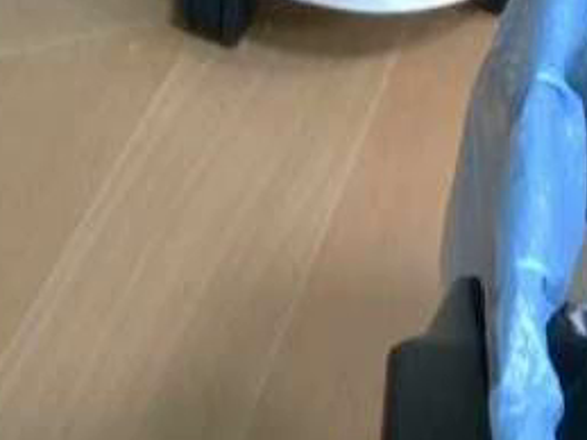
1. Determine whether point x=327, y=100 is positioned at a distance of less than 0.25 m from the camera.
nope
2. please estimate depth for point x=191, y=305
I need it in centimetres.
approx. 49.0 cm
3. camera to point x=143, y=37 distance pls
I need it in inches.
approx. 23.1 in
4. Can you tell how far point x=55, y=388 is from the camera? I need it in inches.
approx. 18.1 in
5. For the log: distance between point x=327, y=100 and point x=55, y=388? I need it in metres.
approx. 0.247 m
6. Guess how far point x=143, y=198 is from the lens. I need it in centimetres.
approx. 52.3 cm
